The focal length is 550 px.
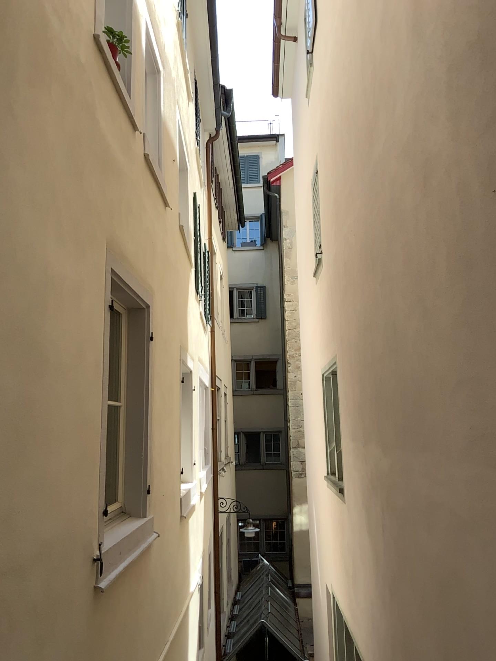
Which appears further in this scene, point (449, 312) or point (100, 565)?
point (100, 565)

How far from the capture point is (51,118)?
228cm

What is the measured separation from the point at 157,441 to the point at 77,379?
1.97 m

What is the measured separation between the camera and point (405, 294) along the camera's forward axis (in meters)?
2.89

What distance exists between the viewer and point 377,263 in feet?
11.6

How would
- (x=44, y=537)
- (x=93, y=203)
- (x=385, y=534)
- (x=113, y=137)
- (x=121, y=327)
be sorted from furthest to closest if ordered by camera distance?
1. (x=121, y=327)
2. (x=385, y=534)
3. (x=113, y=137)
4. (x=93, y=203)
5. (x=44, y=537)

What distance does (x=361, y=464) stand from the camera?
4.34 m

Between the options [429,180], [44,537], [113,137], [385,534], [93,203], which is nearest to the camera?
[44,537]

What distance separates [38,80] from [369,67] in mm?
2222

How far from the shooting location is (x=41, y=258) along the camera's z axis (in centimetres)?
216

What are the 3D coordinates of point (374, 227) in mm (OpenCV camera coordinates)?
(817, -660, 3590)

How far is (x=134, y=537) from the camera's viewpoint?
3.44 m

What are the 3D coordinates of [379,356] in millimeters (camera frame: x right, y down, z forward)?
(844, 179, 3564)

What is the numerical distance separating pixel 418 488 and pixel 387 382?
76 cm

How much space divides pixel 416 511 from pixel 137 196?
2.69m

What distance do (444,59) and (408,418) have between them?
171 cm

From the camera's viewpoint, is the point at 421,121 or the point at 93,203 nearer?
the point at 421,121

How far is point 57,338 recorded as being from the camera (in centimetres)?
232

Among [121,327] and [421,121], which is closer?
[421,121]

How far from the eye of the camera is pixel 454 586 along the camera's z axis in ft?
7.41

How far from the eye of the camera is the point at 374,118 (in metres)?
3.46

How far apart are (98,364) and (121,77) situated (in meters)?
1.80

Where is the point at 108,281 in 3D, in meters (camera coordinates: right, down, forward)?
(-0.84, -0.28, 3.31)
